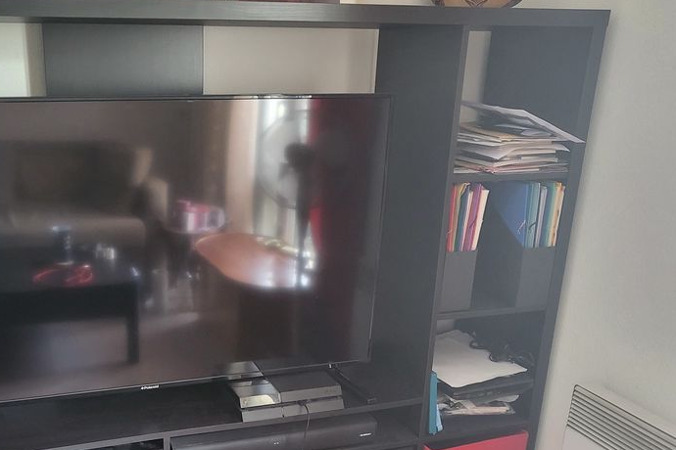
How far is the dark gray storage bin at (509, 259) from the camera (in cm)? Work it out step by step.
Edges: (493, 208), (494, 303)
Real span ≈ 26.3 cm
Apparent span = sqrt((494 - 493)^2 + (303 - 208)^2) = 95 px
Focal length ≈ 740 px
Distance from the camera = focal length * real span / apparent span = 740 * 26.3 / 95 = 204.9 cm
